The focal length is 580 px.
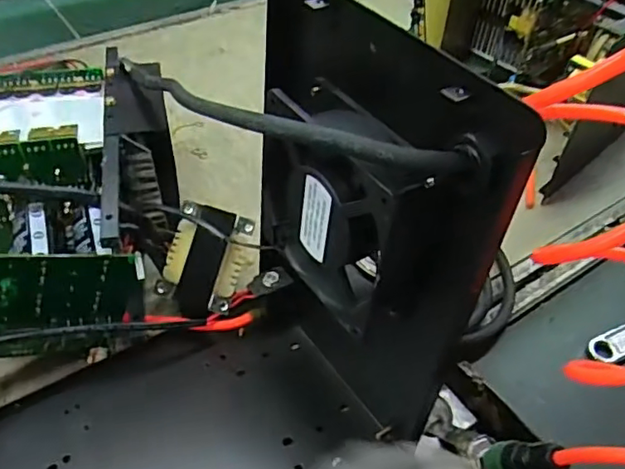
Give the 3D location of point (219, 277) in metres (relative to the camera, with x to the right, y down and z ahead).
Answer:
(-0.081, 0.037, 0.505)

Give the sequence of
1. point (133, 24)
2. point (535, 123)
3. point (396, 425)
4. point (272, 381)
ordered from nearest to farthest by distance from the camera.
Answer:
point (535, 123) < point (396, 425) < point (272, 381) < point (133, 24)

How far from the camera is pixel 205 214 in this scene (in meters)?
0.501

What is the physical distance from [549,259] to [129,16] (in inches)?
32.08

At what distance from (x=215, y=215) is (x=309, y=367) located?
0.502ft

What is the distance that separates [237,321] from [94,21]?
0.635m

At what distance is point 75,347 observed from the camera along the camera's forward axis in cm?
48.8

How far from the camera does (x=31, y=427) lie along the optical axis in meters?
0.439

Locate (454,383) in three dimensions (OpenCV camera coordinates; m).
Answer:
(0.122, 0.127, 0.498)

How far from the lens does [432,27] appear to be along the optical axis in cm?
74.4

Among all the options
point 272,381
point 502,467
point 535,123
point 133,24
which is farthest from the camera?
point 133,24

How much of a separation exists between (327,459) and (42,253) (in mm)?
253

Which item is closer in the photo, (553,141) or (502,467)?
(502,467)

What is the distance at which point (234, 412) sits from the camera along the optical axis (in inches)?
18.26

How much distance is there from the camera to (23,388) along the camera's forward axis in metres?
0.473

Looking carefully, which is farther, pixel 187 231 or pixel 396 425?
pixel 187 231

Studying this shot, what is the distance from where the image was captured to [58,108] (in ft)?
1.739

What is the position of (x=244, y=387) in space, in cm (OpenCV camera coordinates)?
(-5.6, 12.6, 48.0)

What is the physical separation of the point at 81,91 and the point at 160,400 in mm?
296

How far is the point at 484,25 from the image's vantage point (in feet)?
2.538

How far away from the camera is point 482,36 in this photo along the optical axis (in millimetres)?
778

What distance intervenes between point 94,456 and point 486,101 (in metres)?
0.367

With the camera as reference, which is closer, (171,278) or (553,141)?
(171,278)
